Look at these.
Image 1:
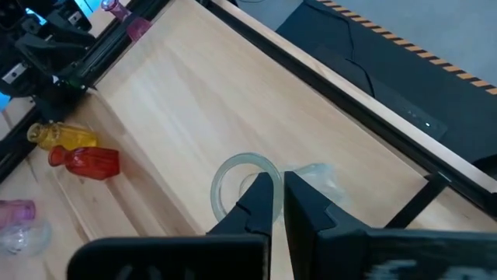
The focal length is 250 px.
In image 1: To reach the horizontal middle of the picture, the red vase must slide right.
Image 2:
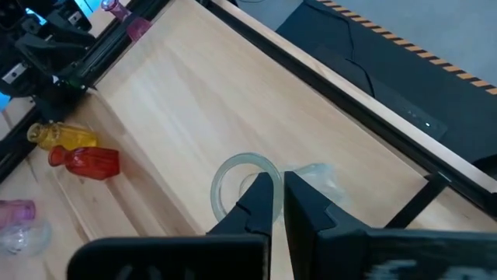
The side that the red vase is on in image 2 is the left.
